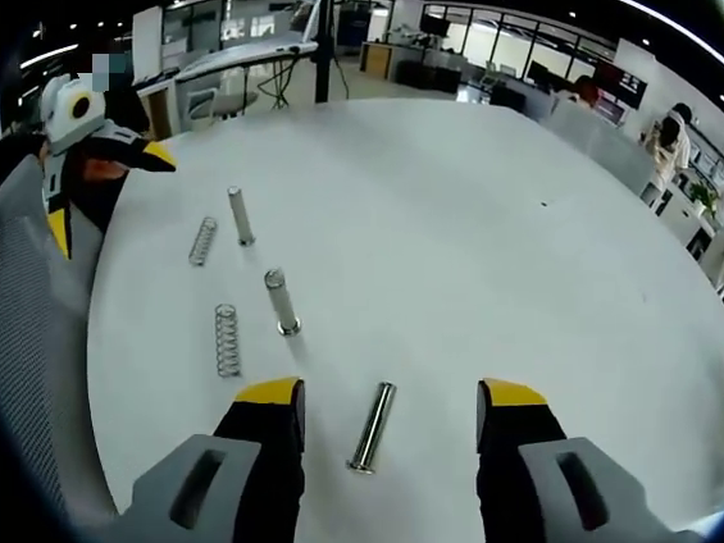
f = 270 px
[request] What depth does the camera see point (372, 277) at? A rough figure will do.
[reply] 22 centimeters
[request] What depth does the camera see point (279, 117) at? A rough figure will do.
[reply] 47 centimeters
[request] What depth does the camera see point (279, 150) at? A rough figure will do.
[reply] 36 centimeters
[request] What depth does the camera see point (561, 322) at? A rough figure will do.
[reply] 20 centimeters
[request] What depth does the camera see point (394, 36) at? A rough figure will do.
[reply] 392 centimeters
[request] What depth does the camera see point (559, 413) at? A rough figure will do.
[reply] 15 centimeters
